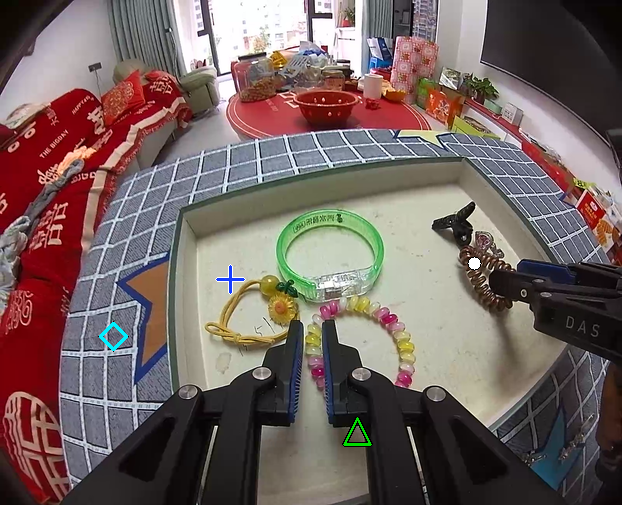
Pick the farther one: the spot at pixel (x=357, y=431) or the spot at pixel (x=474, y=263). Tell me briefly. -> My answer is the spot at pixel (x=474, y=263).
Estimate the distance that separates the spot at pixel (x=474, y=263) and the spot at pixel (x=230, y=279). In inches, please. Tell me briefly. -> Best guess: 7.1 inches.
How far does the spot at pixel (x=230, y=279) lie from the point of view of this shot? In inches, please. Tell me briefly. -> It's about 6.6 inches away.
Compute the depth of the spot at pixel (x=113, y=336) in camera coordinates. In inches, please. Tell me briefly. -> That's 5.6 inches.
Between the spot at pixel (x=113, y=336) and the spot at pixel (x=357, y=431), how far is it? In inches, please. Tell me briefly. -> I get 7.7 inches.
